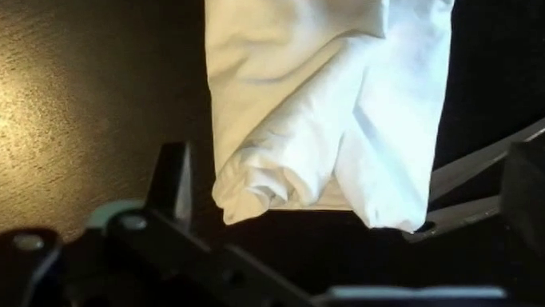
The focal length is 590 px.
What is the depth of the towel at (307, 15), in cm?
37.6
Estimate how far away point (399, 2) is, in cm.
37.5
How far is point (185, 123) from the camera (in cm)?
39.3
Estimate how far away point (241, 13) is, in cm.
37.2
